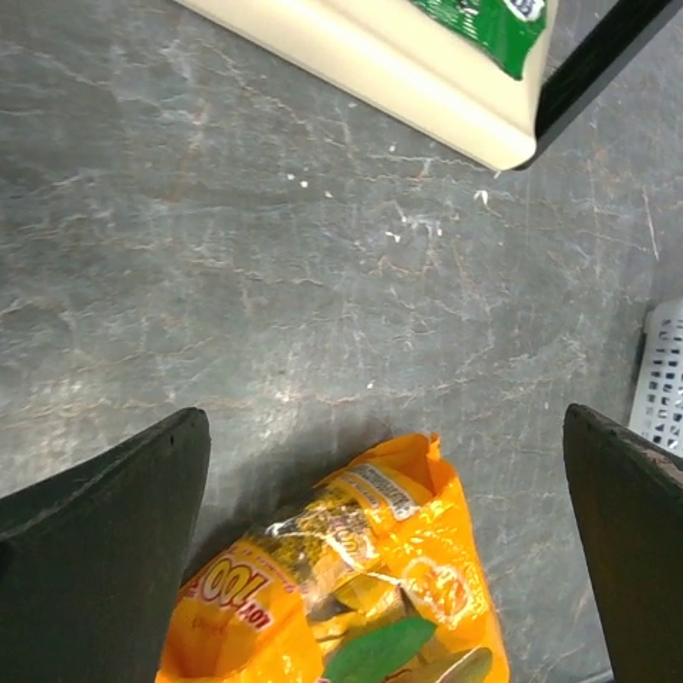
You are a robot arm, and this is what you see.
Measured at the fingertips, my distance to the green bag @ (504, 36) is 22 centimeters.
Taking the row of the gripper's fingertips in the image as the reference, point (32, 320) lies above it.
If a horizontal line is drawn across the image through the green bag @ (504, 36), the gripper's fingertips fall below it.
